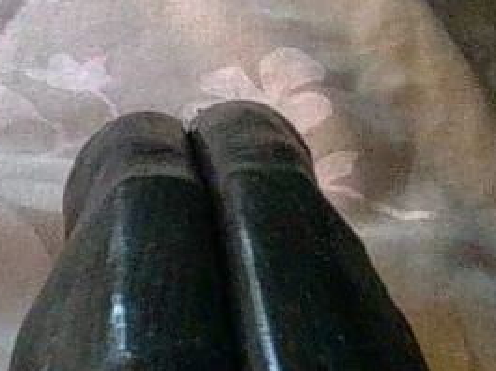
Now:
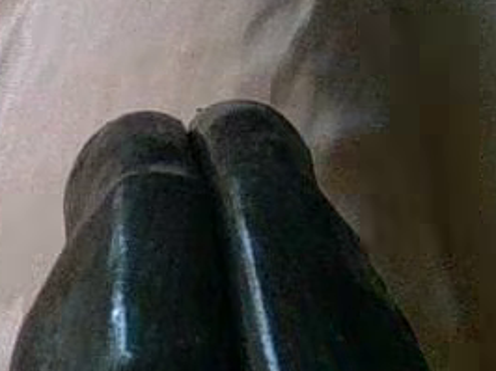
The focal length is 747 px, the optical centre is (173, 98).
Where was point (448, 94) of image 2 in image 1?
out of view
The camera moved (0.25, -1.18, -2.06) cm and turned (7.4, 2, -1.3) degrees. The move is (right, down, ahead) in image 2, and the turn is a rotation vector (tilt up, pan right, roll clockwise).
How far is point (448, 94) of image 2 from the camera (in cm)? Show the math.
Match in image 1: out of view, so can't triangulate
Estimated depth ≈ 42.1 cm
